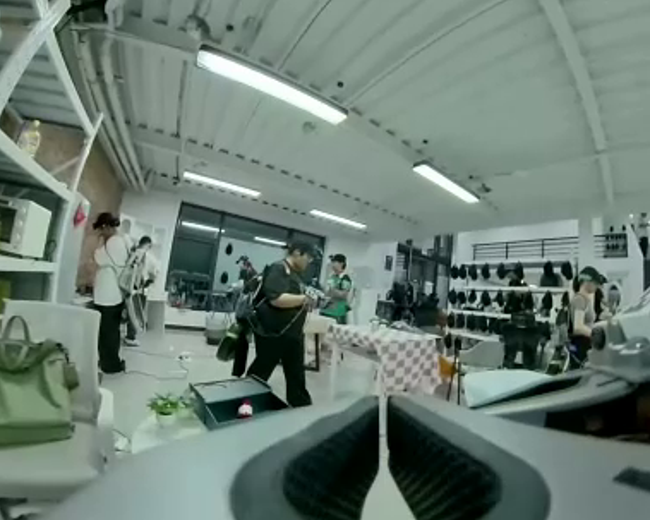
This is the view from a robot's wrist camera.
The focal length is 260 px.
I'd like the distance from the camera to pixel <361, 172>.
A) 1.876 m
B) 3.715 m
B) 3.715 m
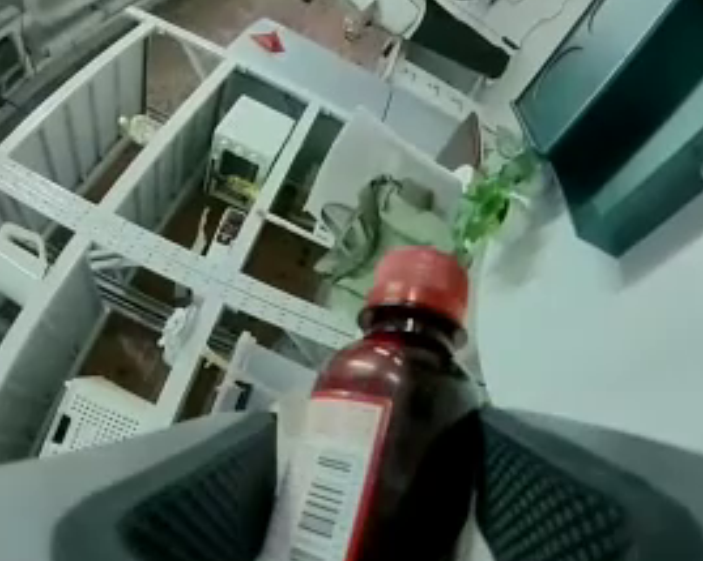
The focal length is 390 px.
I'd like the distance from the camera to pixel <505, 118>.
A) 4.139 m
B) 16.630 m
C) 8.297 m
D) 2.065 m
D) 2.065 m
